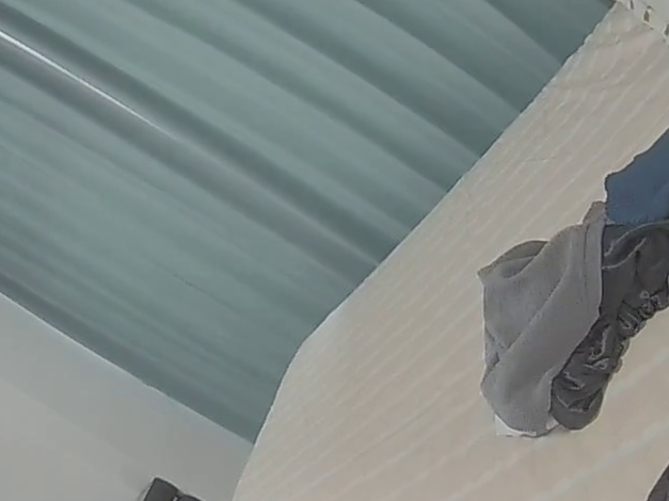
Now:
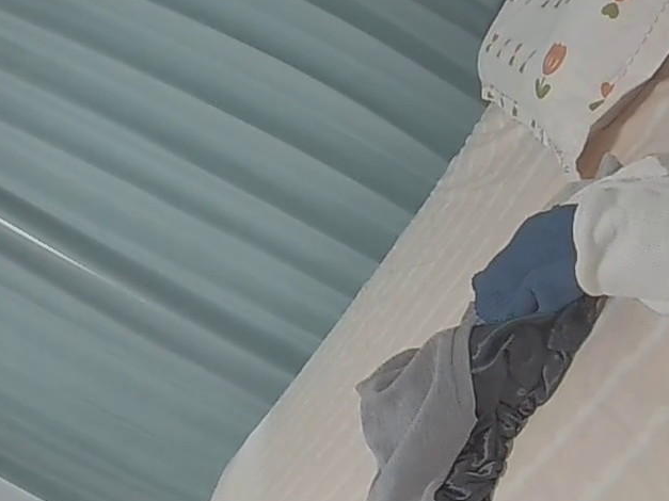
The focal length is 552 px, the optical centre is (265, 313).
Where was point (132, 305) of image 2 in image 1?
[220, 178]
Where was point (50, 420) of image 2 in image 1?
[128, 288]
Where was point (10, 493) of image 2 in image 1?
[83, 356]
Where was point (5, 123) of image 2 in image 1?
out of view
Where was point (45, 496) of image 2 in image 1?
[117, 361]
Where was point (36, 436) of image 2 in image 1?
[113, 303]
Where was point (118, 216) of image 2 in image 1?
[213, 88]
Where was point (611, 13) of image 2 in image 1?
out of view
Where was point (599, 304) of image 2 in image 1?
out of view
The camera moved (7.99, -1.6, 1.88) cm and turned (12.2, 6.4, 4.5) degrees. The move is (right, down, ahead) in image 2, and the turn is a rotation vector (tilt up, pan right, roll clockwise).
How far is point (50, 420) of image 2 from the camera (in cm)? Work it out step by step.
Match in image 1: (128, 288)
Lens distortion: too large to triangulate
Estimated depth ≈ 258.3 cm
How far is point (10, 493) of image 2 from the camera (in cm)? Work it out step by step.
Match in image 1: (83, 356)
Lens distortion: too large to triangulate
Estimated depth ≈ 291.4 cm
